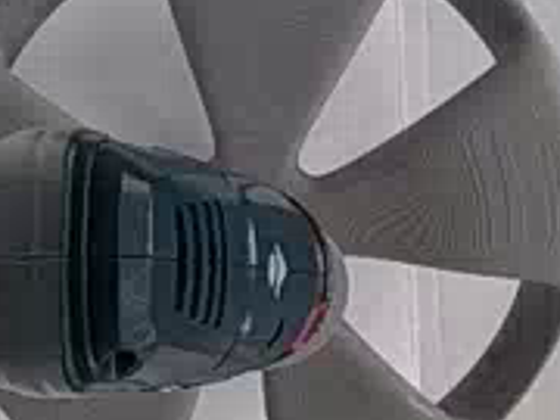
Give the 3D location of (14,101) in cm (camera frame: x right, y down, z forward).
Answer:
(-11.0, -4.5, 27.2)

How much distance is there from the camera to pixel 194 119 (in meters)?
0.38

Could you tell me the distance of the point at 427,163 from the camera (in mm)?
286

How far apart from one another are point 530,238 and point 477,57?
75.0cm

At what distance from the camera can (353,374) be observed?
30.4 cm

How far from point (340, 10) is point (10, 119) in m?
0.14

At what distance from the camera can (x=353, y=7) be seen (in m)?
0.26

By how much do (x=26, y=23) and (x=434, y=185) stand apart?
0.18 m

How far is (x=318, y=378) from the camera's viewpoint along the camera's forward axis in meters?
0.30

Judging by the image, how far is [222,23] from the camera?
0.856ft

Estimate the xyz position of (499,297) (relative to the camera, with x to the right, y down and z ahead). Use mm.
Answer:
(343, 140, 1084)

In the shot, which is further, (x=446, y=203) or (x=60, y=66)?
(x=60, y=66)

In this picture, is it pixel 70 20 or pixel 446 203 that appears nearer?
pixel 446 203

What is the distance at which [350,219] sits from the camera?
30.0 cm

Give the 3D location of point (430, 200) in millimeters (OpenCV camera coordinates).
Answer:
(62, -3, 290)

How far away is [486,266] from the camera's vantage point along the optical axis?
11.57 inches

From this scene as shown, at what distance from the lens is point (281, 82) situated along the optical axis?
0.893 feet

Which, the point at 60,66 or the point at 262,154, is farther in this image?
the point at 60,66

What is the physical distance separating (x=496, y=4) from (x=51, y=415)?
27.3cm

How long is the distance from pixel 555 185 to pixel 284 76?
4.68 inches
